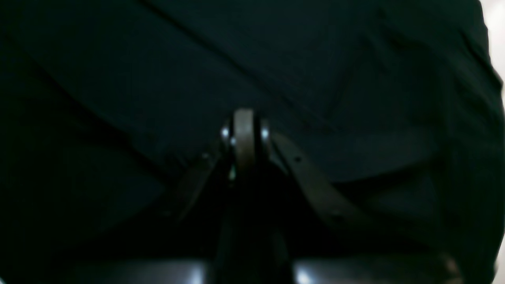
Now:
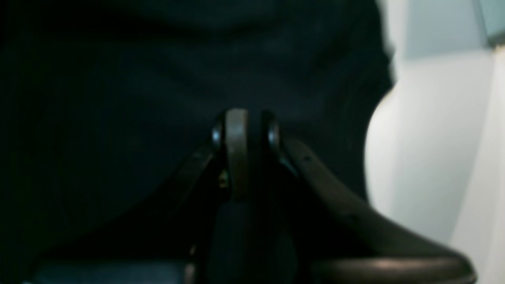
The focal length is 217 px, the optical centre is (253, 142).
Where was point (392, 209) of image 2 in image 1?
out of view
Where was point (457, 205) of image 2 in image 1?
out of view
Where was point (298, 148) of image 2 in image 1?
on the gripper
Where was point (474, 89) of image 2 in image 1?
out of view
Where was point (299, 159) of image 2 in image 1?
on the gripper
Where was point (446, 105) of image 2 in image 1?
out of view
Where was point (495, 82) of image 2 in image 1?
out of view
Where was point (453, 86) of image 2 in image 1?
out of view
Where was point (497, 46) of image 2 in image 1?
out of view
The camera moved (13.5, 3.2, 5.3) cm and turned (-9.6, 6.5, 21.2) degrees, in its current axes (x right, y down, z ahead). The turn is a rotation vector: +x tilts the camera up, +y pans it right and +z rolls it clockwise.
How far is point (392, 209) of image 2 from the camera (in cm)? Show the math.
In image 1: out of view, so can't triangulate
Depth by eye ≈ 17.1 cm
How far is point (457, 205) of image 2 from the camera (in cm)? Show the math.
In image 1: out of view, so can't triangulate
Depth by eye ≈ 19.1 cm
